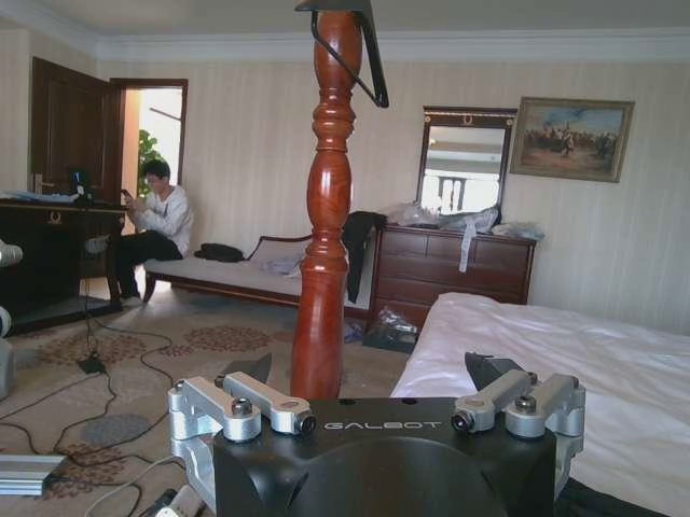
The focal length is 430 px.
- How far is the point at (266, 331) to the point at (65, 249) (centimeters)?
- 148.3 centimeters
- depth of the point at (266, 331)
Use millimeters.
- 3197 millimeters
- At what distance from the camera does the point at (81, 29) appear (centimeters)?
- 427.3 centimeters
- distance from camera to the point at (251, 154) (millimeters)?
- 4122 millimeters
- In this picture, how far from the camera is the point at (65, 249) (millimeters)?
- 2865 millimeters
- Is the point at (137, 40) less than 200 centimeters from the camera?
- Nope
